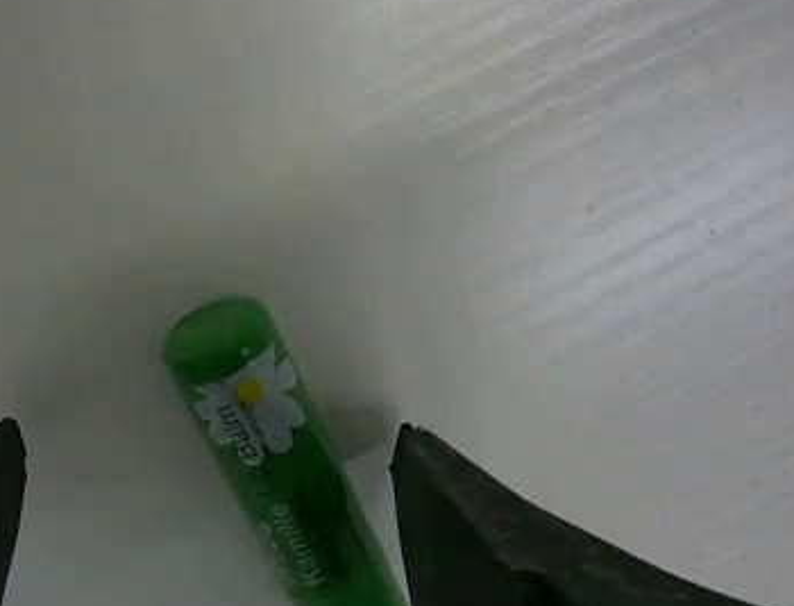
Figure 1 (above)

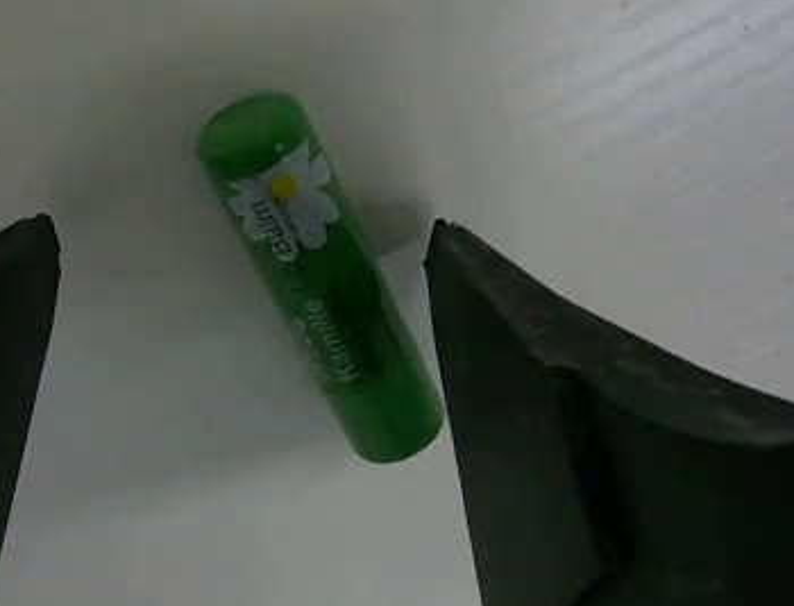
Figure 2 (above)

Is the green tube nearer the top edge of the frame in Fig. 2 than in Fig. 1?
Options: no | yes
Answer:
yes
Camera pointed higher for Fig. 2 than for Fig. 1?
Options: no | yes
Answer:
no
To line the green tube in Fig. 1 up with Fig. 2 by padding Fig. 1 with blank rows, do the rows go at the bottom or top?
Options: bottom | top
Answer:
bottom
